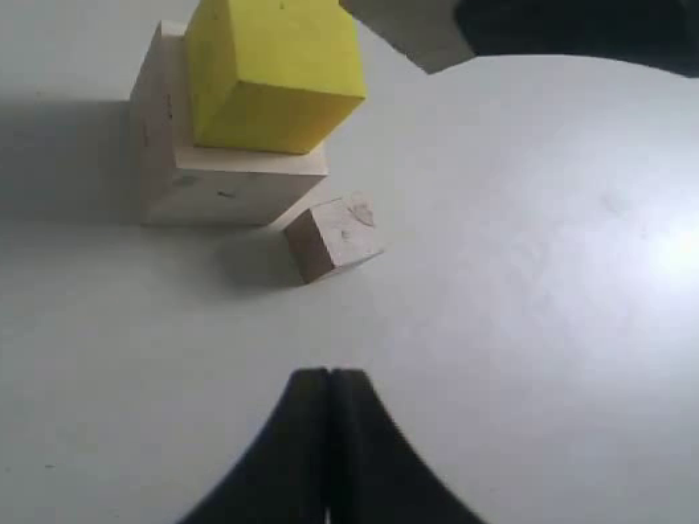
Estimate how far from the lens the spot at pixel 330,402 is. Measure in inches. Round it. 4
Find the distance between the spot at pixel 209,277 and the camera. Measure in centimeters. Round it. 37
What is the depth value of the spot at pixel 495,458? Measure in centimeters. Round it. 43
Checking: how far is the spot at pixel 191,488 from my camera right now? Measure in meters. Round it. 0.34
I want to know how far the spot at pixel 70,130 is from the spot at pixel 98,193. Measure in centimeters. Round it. 4
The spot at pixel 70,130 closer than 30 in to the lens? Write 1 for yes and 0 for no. 1
